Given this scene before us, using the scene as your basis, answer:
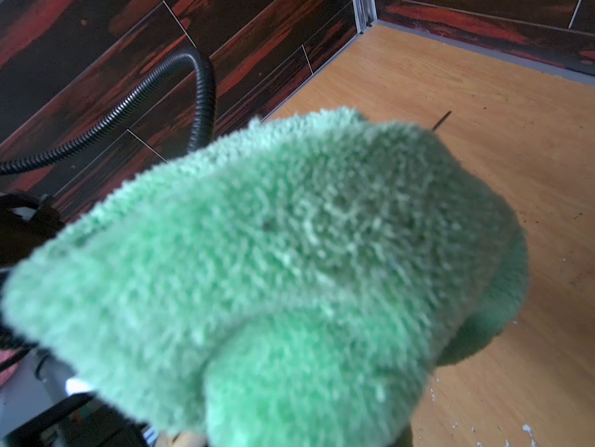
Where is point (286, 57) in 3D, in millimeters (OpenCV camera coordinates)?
(-27, -406, 656)

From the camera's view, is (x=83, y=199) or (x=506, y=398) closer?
(x=506, y=398)

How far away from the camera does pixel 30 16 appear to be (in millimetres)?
414

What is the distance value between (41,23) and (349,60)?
589 mm

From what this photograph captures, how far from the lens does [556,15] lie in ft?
1.193

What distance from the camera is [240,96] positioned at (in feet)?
2.154

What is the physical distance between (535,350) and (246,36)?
0.724 m

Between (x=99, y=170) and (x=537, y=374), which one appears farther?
(x=99, y=170)

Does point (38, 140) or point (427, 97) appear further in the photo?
point (38, 140)

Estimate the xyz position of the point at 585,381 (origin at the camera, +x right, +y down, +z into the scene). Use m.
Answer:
(0.278, 0.142, 0.231)

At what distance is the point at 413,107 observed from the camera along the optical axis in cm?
46.7

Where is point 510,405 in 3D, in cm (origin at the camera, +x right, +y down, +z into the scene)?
(21.6, 17.2, 24.6)

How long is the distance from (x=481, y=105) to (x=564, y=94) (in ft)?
0.342

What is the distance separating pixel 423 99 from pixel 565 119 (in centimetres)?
20.6

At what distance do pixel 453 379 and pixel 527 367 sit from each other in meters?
0.072

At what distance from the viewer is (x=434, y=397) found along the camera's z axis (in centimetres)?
27.4

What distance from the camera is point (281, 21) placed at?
59.9 cm

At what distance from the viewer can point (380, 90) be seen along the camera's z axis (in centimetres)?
52.3

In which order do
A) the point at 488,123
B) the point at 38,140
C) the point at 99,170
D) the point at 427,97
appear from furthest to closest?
the point at 99,170
the point at 38,140
the point at 427,97
the point at 488,123

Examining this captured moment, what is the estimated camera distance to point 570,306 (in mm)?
259

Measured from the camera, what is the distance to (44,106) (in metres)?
0.489

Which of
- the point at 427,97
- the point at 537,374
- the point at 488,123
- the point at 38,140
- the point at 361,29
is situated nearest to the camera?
the point at 537,374

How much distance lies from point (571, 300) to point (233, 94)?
71.5 cm
